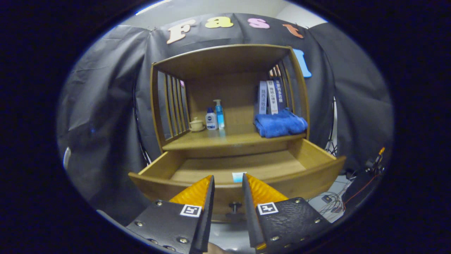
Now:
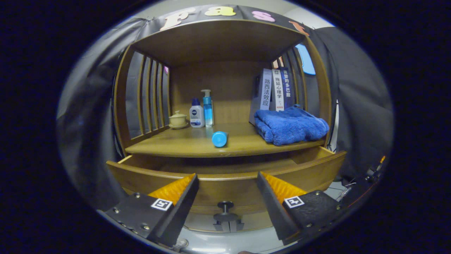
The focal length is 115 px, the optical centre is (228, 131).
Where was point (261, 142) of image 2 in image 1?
[259, 137]
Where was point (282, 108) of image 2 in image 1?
[276, 111]
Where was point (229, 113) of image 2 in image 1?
[237, 117]
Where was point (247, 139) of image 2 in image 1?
[250, 136]
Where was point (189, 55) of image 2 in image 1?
[200, 72]
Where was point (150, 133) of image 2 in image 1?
[177, 136]
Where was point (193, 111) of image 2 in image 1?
[209, 117]
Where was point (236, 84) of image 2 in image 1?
[241, 93]
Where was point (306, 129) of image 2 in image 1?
[287, 126]
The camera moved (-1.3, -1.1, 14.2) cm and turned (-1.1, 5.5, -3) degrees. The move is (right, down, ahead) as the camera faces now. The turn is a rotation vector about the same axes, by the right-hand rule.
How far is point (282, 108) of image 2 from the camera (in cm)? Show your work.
In image 1: (276, 111)
Lens distortion: too large to triangulate
Depth by eye ≈ 39.2 cm
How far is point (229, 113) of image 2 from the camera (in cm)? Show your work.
In image 1: (237, 117)
Lens distortion: small
With the camera's turn undone = (237, 117) rotated by (1.1, -5.5, 3) degrees = (227, 115)
Disparity in x = 227 - 229 = -2 px, too small to triangulate
Depth by eye ≈ 57.0 cm
